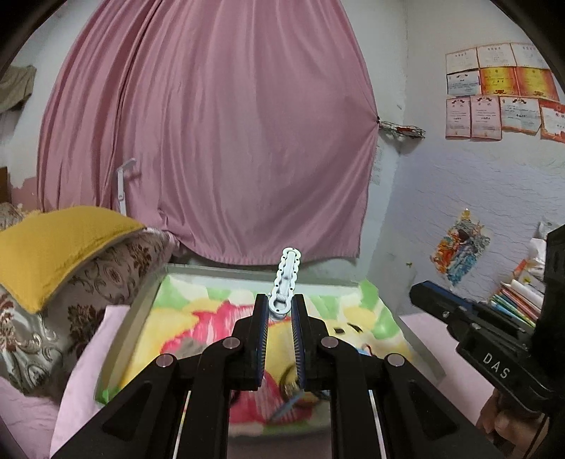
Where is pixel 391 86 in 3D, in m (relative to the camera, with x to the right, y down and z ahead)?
(0.815, -1.155, 1.098)

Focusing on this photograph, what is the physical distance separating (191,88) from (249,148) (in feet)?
1.699

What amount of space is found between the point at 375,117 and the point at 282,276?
4.838ft

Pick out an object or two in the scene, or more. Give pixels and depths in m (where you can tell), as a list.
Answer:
- floral-patterned cushion (88, 282)
- pale blue hair clip (287, 279): 0.145 m
- yellow pillow (53, 243)

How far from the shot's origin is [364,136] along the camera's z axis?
1193 mm

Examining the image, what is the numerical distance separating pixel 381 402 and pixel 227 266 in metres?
1.363

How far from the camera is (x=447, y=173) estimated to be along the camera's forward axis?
0.904 metres

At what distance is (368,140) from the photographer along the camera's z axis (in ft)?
3.986

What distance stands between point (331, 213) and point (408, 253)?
571mm

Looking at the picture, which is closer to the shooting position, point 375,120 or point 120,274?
point 120,274

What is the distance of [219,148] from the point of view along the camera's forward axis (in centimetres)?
109.5

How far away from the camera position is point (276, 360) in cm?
21.9

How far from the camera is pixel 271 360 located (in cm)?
21.7

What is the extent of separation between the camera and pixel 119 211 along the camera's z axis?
3.413 ft

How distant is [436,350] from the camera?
25.3 centimetres

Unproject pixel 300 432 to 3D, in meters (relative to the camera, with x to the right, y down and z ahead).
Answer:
(0.017, 0.150, 0.127)

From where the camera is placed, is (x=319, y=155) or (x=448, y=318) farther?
(x=319, y=155)

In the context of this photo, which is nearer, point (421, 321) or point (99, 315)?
point (421, 321)
